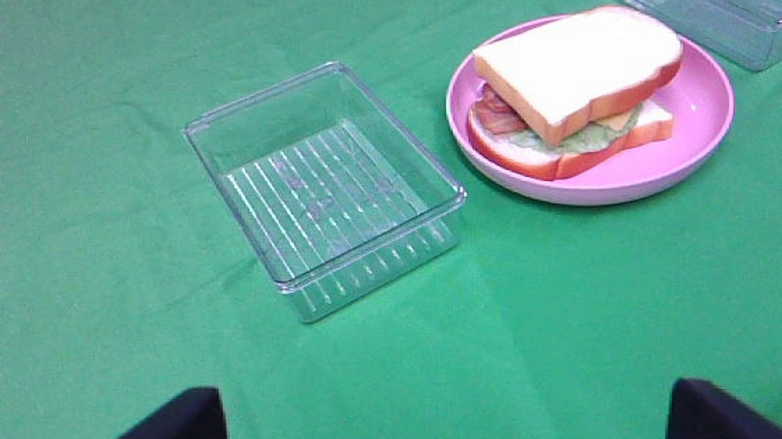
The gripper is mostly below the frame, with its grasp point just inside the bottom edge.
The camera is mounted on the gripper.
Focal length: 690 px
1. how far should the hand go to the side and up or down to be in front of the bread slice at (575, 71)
10.0 cm to the right and 1.8 cm up
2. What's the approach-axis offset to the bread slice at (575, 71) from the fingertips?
40.3 cm
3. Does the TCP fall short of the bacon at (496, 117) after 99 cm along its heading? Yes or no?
no
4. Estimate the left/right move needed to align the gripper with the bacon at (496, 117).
4.5 cm to the right
